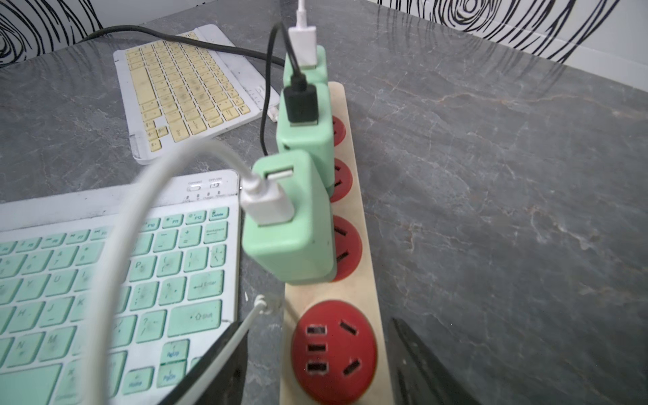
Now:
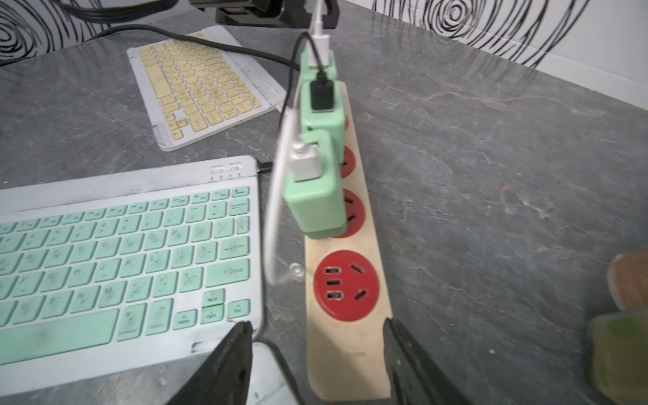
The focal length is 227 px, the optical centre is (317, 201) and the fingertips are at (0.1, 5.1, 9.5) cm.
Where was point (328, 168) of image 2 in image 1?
[303, 206]
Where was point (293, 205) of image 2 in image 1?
[257, 258]
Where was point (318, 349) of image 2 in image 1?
out of view
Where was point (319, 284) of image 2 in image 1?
[298, 350]
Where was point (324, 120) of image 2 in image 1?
[305, 136]
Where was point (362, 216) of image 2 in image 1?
[358, 252]
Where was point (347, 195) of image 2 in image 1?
[339, 225]
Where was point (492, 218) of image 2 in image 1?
[521, 248]
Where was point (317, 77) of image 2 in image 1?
[292, 81]
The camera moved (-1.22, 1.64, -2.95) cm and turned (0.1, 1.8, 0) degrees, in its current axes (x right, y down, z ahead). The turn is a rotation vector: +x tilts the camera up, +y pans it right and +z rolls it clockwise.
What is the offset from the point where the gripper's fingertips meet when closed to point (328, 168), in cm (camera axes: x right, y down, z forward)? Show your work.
In image 1: (303, 206)
Lens distortion: small
With the camera's turn undone = (303, 206) rotated by (-0.1, -1.8, 0) degrees = (296, 206)
Shift in y = 206 - 168 = 38 px
Pixels from centre = 206 - 201 = 5 px
Depth = (focal length * move down - pixels from centre * move ahead) / shift = (227 * 1.64 - 5 * (-2.95)) / 38 = (372.28 - (-14.75)) / 38 = 387.03 / 38 = 10.2 cm
Right of the camera = (x - centre x) * depth / focal length = (328 - 317) * 10.2 / 227 = 0.5 cm
Down from the camera = (y - centre y) * depth / focal length = (168 - 201) * 10.2 / 227 = -1.5 cm
Offset = (right, down, depth) - fingertips = (0.5, -1.5, 10.2) - (0.1, 5.1, 9.5) = (0.4, -6.6, 0.7) cm
Between the fingers? no
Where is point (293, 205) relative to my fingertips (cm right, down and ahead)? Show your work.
In image 1: (257, 258)
Lens distortion: small
With the camera's turn undone = (257, 258) rotated by (-0.1, -1.8, 0) degrees = (249, 259)
Shift in y = 259 - 205 = 54 px
Pixels from centre = 259 - 201 = 58 px
Depth = (focal length * move down - pixels from centre * move ahead) / shift = (227 * 1.64 - 58 * (-2.95)) / 54 = (372.28 - (-171.1)) / 54 = 543.38 / 54 = 10.1 cm
Right of the camera = (x - centre x) * depth / focal length = (293 - 317) * 10.1 / 227 = -1.1 cm
Down from the camera = (y - centre y) * depth / focal length = (205 - 201) * 10.1 / 227 = 0.2 cm
Offset = (right, down, depth) - fingertips = (-1.1, 0.2, 10.1) - (0.1, 5.1, 9.5) = (-1.2, -4.9, 0.6) cm
Between the fingers? no
